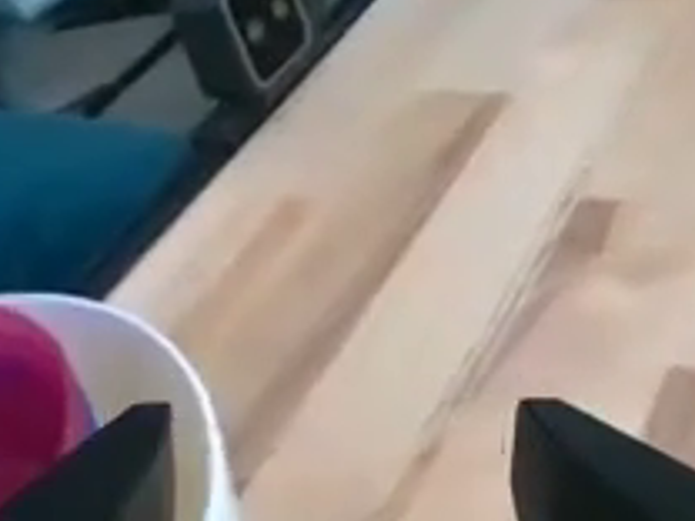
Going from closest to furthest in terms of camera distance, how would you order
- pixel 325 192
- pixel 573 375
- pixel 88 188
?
pixel 573 375 → pixel 325 192 → pixel 88 188

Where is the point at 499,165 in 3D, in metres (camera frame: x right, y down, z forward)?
(0.049, -0.031, 0.365)

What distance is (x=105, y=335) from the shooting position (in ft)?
0.826

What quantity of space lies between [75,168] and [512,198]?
454 mm

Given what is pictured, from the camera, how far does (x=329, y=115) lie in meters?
0.422

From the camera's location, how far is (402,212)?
0.359 m

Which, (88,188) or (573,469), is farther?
(88,188)

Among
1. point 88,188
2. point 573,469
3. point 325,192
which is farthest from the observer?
point 88,188

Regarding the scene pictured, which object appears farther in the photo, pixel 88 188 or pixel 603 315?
pixel 88 188

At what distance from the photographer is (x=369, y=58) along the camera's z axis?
17.75 inches

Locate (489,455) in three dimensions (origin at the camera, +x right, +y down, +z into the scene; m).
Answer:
(0.034, 0.048, 0.271)

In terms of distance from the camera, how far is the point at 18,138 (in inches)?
30.35

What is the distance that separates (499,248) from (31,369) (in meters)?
0.149

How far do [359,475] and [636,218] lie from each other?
11.7cm

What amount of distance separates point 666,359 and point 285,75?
0.211 m

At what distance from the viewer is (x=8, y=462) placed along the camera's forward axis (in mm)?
261

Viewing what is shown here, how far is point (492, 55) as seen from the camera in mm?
426

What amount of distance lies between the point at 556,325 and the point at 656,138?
88 millimetres

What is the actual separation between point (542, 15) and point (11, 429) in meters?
0.277

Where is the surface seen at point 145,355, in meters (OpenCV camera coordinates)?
(-0.046, 0.021, 0.242)

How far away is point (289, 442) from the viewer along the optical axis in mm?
291

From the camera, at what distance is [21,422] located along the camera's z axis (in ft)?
0.837

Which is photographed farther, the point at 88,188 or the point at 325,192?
the point at 88,188
